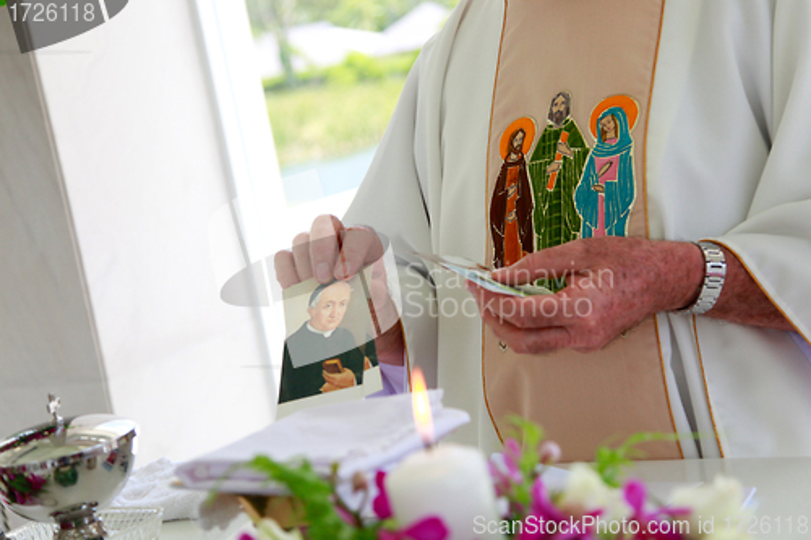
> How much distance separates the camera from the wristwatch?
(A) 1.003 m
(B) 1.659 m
A
